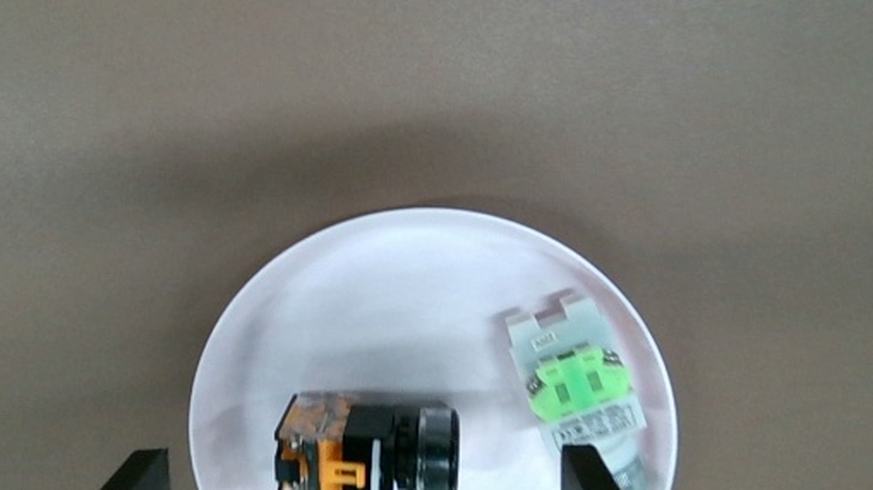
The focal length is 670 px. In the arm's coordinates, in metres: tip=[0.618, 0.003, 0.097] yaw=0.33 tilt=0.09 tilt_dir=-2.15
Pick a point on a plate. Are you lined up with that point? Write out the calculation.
Plate: pixel (388, 300)
Where the gripper would land: (395, 327)
Offset right in the image ≈ -0.003 m
Offset up in the image ≈ 0.010 m
Image right, in the arm's axes = (cos(yaw), sin(yaw)) = (cos(0.33), sin(0.33)) = (0.946, 0.324)
Image up, in the arm's axes = (-sin(yaw), cos(yaw)) = (-0.324, 0.946)
Move = offset right × image right + offset up × image up = -0.003 × (0.946, 0.324) + 0.010 × (-0.324, 0.946) = (-0.006, 0.008) m
Target = tip + move = (0.618, 0.003) + (-0.006, 0.008) = (0.612, 0.011) m
Length of the move = √((-0.006)² + 0.008²) = 0.010 m
Lined up (within 0.02 m)? 0.010 < 0.02, so yes
